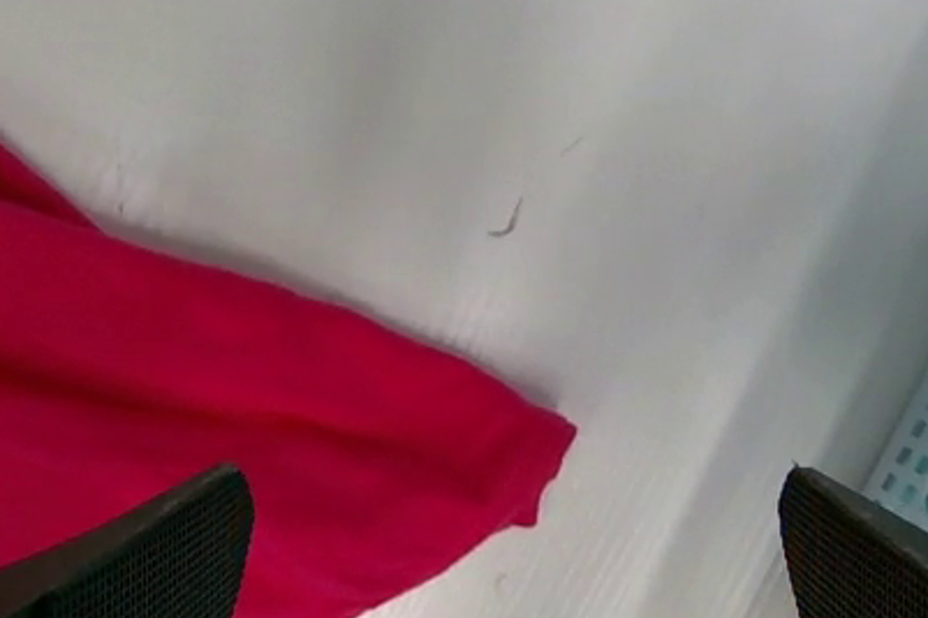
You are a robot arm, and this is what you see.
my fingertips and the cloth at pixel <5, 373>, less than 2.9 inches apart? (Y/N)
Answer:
N.
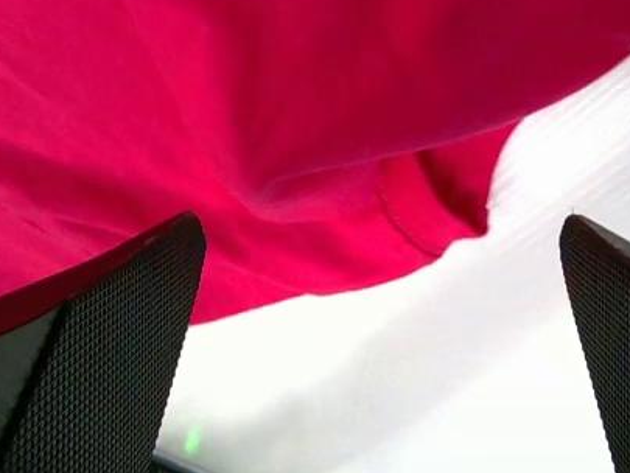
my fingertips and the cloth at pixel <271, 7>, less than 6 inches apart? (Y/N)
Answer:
Y.
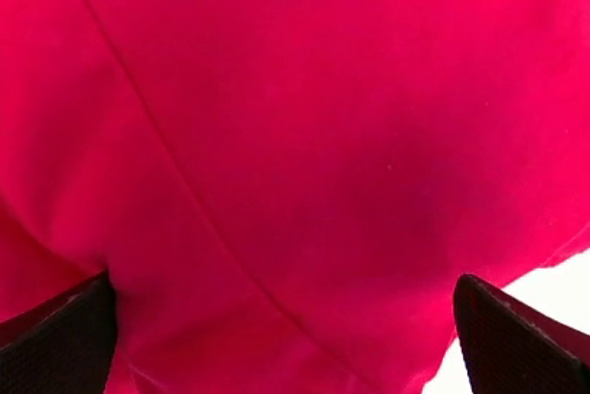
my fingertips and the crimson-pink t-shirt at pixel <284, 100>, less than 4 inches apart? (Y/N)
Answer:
Y.
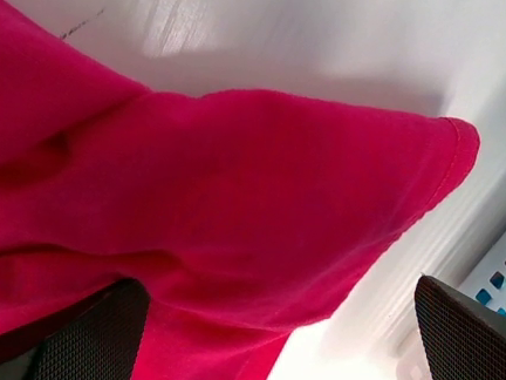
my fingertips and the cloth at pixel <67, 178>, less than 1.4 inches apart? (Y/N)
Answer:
N.
